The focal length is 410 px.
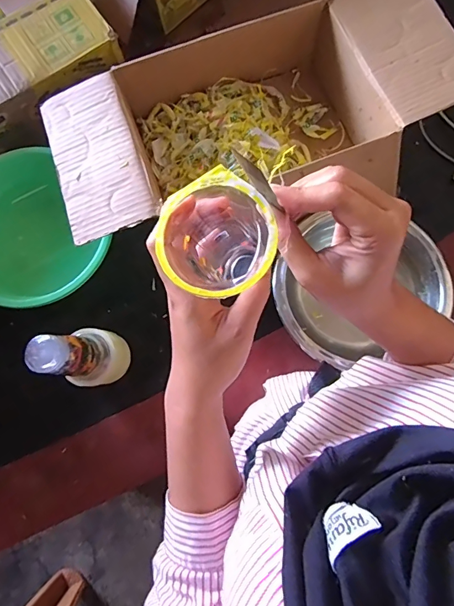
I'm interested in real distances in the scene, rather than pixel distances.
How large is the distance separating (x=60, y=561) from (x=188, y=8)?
1.363 meters

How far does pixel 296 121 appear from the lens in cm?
63.8

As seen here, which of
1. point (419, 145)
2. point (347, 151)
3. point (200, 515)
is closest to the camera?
point (200, 515)

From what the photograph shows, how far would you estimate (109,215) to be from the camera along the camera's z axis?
20.27 inches

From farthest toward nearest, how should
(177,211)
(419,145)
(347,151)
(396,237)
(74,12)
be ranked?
(419,145) → (74,12) → (347,151) → (177,211) → (396,237)

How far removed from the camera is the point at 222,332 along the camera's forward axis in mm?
253

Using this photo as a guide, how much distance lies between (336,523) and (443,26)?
0.610m

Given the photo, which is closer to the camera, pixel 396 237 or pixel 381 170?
pixel 396 237

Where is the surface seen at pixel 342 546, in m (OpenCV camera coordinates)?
(0.049, 0.104, 0.189)

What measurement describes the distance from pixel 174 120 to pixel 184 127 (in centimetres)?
2.0

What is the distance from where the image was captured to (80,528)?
1.155 m

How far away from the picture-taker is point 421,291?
0.571 m

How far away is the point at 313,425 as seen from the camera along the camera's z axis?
34.7cm

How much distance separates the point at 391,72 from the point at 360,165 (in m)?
0.137

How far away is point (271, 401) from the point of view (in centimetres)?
44.2

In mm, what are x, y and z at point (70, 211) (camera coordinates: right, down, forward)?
(-209, -124, 526)

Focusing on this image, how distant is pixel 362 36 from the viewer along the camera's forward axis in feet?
1.755

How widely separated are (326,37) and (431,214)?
322 mm

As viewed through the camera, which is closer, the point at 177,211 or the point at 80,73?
the point at 177,211

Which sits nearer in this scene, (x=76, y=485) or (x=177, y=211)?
(x=177, y=211)

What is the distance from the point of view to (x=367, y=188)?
0.223 meters

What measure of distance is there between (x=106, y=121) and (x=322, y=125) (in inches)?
13.68

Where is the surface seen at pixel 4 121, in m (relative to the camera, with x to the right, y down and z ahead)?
(-0.338, -0.277, 0.580)
